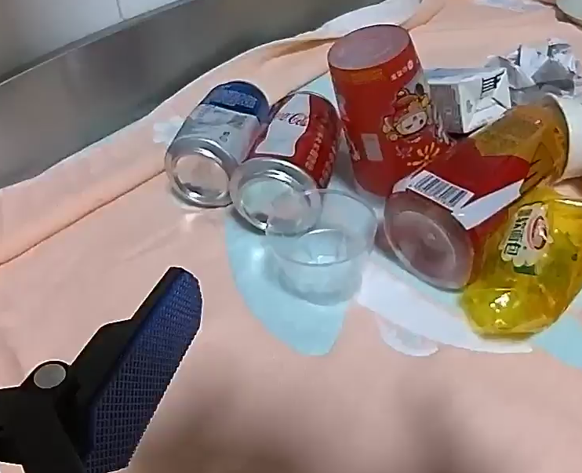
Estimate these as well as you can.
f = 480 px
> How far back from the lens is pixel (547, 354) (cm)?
The z-distance from the camera to pixel (547, 354) is 24.0 centimetres.
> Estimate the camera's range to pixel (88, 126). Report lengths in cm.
The camera is separated from pixel (88, 126) by 45.0 centimetres.
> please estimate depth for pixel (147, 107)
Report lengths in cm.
Pixel (147, 107) has a depth from the camera of 48.8 centimetres.
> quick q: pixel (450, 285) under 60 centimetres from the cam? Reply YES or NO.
YES
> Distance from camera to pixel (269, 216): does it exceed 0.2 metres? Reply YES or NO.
YES
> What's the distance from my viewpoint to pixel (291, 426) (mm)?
The distance from the camera to pixel (291, 426) is 242 millimetres.
